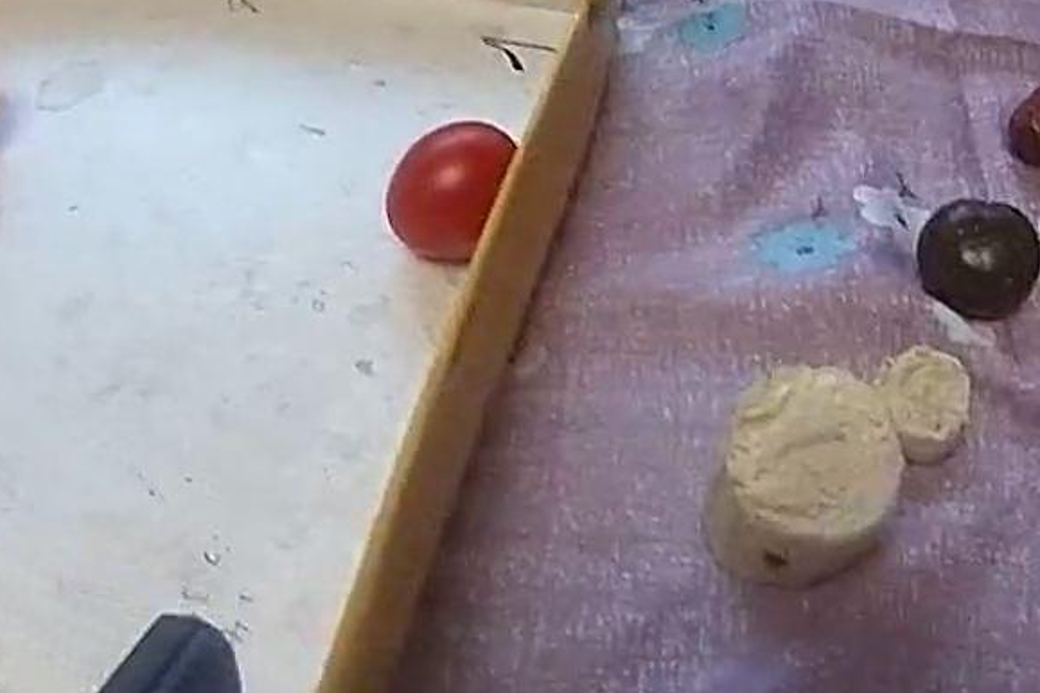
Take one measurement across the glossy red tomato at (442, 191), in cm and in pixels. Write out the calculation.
True span ~ 3.1 cm
Edge pixels: (418, 253), (471, 121)
Span in the image = sqrt((471 - 418)**2 + (253 - 121)**2) = 142 px
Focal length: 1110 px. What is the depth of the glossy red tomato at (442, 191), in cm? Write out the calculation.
Distance = focal length * true span / span in the image = 1110 * 3.1 / 142 = 24.2 cm
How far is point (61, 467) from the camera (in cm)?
20.4
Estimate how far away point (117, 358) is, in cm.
22.4
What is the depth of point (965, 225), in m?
0.236
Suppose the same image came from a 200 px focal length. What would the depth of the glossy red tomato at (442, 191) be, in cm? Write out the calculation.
Distance = focal length * true span / span in the image = 200 * 3.1 / 142 = 4.4 cm
